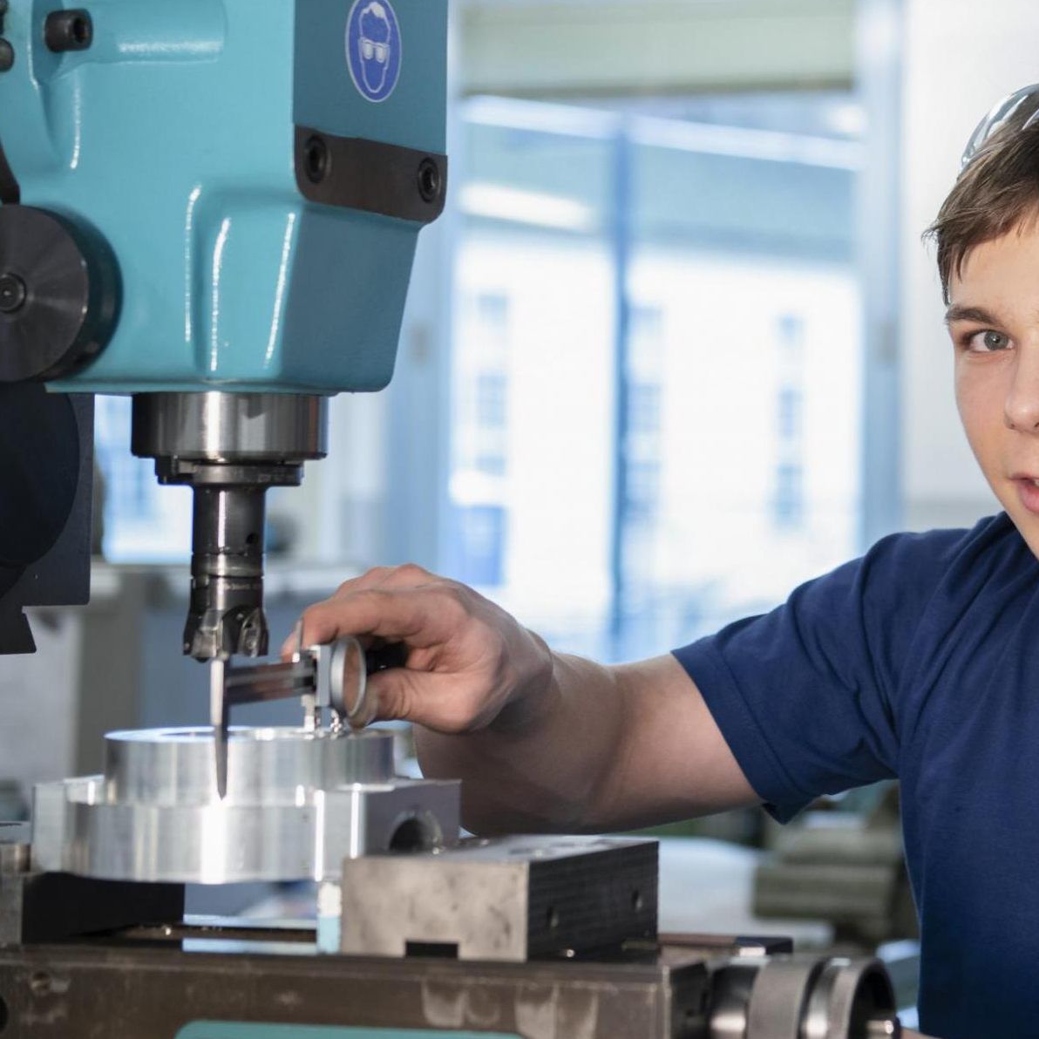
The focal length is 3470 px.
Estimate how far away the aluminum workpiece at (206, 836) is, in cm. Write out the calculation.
Edges: (31, 804), (458, 804)
Physical size ≈ 15.9 cm
Apparent size = 458 - 31 = 427 px
Distance = focal length × physical size / apparent size = 3470 × 15.9 / 427 = 129.2 cm
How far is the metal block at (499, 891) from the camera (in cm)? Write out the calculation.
Edges: (340, 897), (658, 897)
Physical size ≈ 11.5 cm
Apparent size = 658 - 340 = 318 px
Distance = focal length × physical size / apparent size = 3470 × 11.5 / 318 = 125.5 cm
